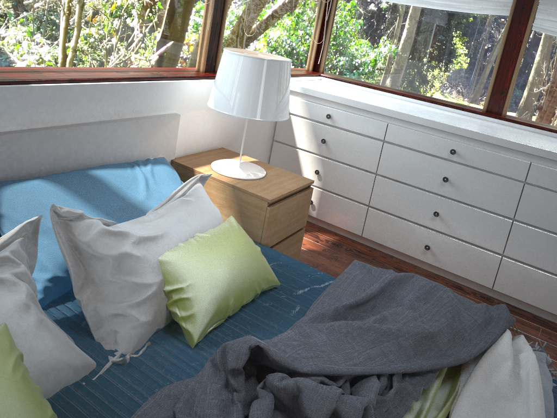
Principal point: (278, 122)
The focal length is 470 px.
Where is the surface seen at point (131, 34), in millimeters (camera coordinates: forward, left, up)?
(2165, 671, 405)

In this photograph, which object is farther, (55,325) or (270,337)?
(270,337)

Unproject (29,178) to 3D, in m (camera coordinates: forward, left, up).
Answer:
(1.62, 0.85, -0.19)

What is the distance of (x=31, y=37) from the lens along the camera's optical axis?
1770mm

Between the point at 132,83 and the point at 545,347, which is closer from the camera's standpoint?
the point at 132,83

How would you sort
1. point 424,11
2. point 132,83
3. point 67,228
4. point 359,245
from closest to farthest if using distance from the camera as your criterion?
point 67,228, point 132,83, point 359,245, point 424,11

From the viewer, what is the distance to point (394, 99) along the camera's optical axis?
3284 mm

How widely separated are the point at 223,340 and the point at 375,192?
5.42ft

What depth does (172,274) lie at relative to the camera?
57.7 inches

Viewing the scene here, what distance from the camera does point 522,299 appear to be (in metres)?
2.54

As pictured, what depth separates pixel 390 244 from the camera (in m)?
2.89

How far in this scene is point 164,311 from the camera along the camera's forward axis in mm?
1439

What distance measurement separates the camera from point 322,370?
3.80 ft

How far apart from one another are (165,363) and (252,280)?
15.4 inches

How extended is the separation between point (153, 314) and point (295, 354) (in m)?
0.46

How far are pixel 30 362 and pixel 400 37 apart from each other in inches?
118

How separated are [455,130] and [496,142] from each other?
0.22 metres

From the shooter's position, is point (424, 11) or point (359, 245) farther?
point (424, 11)

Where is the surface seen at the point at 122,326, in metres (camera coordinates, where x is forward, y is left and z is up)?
(1.36, 0.45, -0.58)

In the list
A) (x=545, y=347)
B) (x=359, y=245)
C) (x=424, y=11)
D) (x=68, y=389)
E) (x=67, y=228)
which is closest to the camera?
(x=68, y=389)

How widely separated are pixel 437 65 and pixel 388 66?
0.35 meters

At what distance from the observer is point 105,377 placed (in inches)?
48.8

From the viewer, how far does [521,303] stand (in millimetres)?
2568
